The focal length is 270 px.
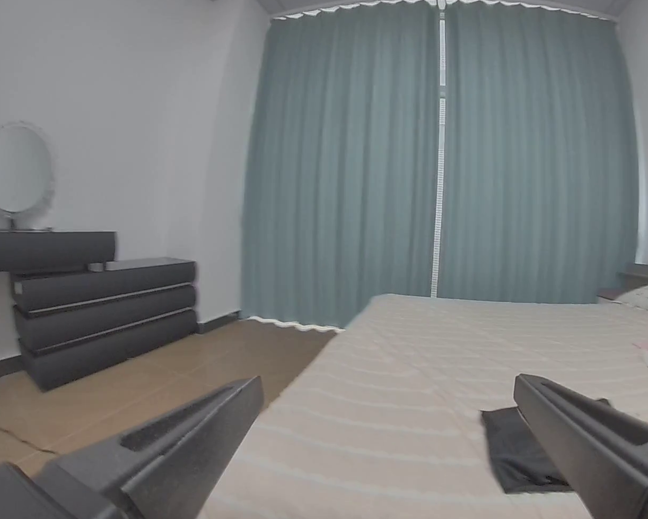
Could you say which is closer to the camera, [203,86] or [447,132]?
[447,132]

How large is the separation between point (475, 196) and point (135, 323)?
2411 mm

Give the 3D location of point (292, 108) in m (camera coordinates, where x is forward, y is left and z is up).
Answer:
(2.206, 0.312, 1.280)

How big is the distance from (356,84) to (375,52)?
1.084 ft

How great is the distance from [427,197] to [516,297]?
0.999m

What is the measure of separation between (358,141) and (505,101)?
46.55 inches

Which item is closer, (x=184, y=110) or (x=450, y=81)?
(x=450, y=81)

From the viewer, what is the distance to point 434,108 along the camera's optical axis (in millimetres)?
1777

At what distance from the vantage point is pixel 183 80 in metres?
2.006

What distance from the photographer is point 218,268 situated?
2.221 metres

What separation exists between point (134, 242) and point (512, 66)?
317.4 centimetres

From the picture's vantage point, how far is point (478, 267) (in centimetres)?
176.9

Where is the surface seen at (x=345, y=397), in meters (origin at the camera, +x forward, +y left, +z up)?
(0.585, -0.039, -0.309)

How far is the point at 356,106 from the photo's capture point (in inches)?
78.92

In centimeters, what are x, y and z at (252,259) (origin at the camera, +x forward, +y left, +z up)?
(245.2, 62.9, -0.5)

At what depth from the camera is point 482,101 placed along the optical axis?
163.6cm

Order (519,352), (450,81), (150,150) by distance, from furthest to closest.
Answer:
(150,150) → (450,81) → (519,352)

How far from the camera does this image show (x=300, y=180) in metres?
2.225

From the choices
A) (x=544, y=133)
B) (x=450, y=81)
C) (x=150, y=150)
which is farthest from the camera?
(x=150, y=150)

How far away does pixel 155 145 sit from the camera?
6.354 feet

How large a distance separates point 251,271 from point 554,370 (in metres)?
2.290

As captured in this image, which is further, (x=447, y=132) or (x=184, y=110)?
(x=184, y=110)

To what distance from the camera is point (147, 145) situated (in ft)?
6.167
